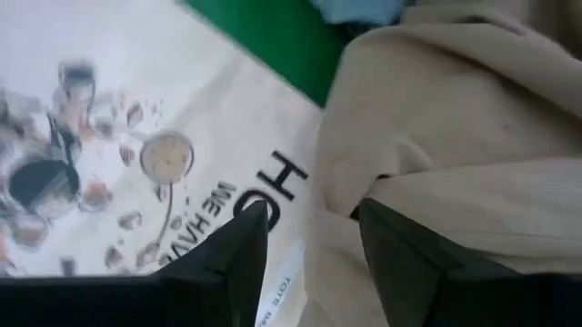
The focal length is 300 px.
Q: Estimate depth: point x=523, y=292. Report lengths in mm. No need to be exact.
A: 44
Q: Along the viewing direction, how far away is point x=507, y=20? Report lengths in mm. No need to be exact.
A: 166
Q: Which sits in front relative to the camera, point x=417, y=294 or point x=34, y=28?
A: point x=417, y=294
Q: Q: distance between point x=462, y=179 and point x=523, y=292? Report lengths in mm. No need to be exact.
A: 123
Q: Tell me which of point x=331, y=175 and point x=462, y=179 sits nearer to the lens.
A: point x=462, y=179
